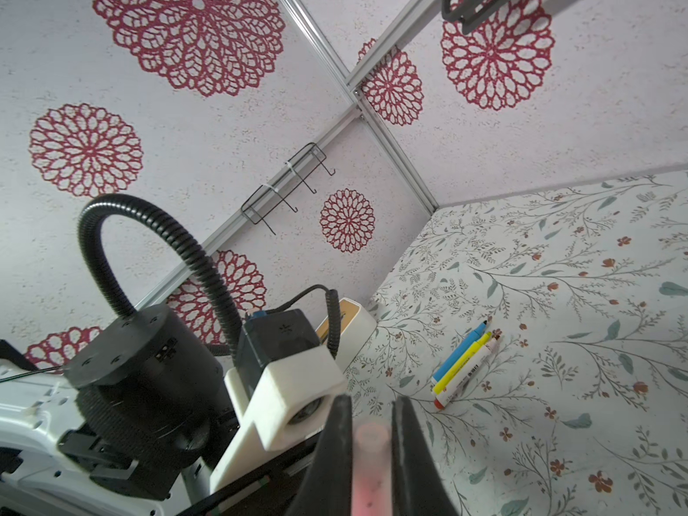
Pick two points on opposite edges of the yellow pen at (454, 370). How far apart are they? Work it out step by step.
Physical size ≈ 11.8 cm
Edge pixels: (434, 392), (489, 332)
Size in the image = √((489 - 434)² + (392 - 332)²) = 81 px
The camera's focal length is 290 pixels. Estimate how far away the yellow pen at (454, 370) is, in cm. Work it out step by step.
Distance = focal length · physical size / size in the image = 290 · 11.8 / 81 = 42.2 cm
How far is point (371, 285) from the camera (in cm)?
87.4
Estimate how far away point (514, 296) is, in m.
0.47
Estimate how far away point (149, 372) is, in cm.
16.6
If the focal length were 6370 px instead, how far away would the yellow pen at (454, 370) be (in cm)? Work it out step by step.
Distance = focal length · physical size / size in the image = 6370 · 11.8 / 81 = 928.0 cm
